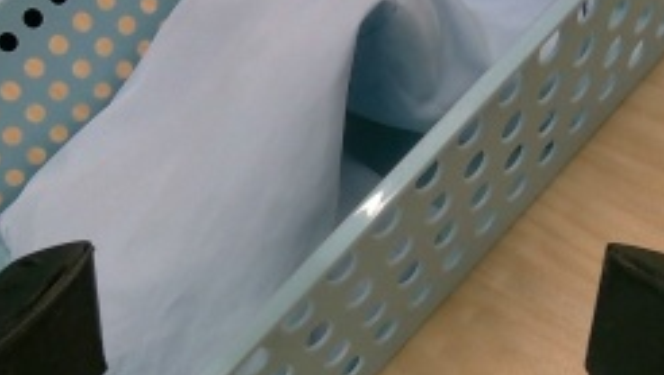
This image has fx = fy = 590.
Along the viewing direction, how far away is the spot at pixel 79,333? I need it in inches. Its depth is about 3.2 inches.
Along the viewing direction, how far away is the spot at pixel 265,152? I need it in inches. Its depth is about 5.8 inches.
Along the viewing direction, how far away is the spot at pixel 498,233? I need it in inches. Its depth is about 7.7 inches.
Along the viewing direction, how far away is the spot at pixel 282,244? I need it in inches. Its depth is about 5.9 inches.
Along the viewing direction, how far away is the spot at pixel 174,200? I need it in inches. Its depth is about 6.3 inches.
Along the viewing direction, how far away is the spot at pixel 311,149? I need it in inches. Its depth is about 5.8 inches.
